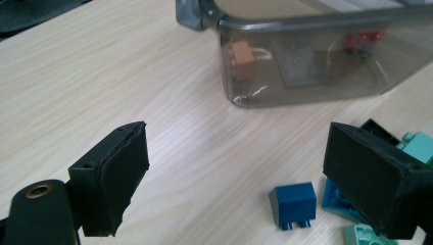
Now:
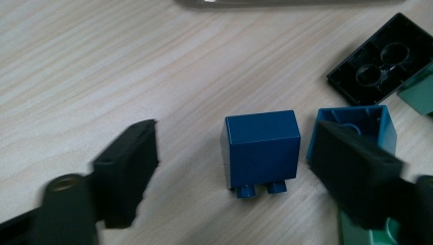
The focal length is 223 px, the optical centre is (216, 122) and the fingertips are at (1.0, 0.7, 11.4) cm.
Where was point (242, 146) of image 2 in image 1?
[285, 203]
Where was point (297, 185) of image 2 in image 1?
[317, 223]
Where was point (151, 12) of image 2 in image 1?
[218, 111]
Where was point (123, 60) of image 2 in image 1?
[205, 145]
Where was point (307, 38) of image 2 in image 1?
[318, 123]
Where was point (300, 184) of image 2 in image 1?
[319, 222]
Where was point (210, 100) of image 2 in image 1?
[260, 169]
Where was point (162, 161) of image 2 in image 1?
[235, 208]
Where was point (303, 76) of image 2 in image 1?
[317, 150]
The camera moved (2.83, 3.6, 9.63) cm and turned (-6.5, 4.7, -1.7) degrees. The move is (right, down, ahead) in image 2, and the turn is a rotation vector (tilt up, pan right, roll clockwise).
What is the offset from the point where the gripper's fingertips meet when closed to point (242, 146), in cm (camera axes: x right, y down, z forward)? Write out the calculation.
Same point in image 1: (285, 203)
Lens distortion: small
Without the rotation = (285, 203) rotated by (6.5, -4.7, 1.7) degrees = (262, 176)
Parallax in y = 176 - 146 = 30 px
Pixels from centre = 176 - 122 = 54 px
Depth = (focal length · move down - pixels from centre · move ahead) / parallax = (223 · 3.6 - 54 · 9.63) / 30 = (802.8 - 520.02) / 30 = 282.78 / 30 = 9.4 cm
Right of the camera = (x - centre x) · depth / focal length = (242 - 216) · 9.4 / 223 = 1.1 cm
Down from the camera = (y - centre y) · depth / focal length = (146 - 122) · 9.4 / 223 = 1.0 cm
From the fingertips = (right, down, depth) - fingertips = (1.1, 1.0, 9.4) - (1.0, 0.7, 11.4) = (0.1, 0.3, -2.0) cm
Between the fingers? yes
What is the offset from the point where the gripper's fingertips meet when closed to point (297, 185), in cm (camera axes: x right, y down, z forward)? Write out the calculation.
Same point in image 1: (317, 223)
Lens distortion: small
Without the rotation = (317, 223) rotated by (6.5, -4.7, 1.7) degrees = (290, 194)
Parallax in y = 194 - 185 = 9 px, too small to triangulate
Depth by eye ≈ 12.0 cm
Right of the camera = (x - centre x) · depth / focal length = (297 - 216) · 12.0 / 223 = 4.4 cm
Down from the camera = (y - centre y) · depth / focal length = (185 - 122) · 12.0 / 223 = 3.4 cm
From the fingertips = (right, down, depth) - fingertips = (4.4, 3.4, 12.0) - (1.0, 0.7, 11.4) = (3.4, 2.7, 0.6) cm
Between the fingers? no
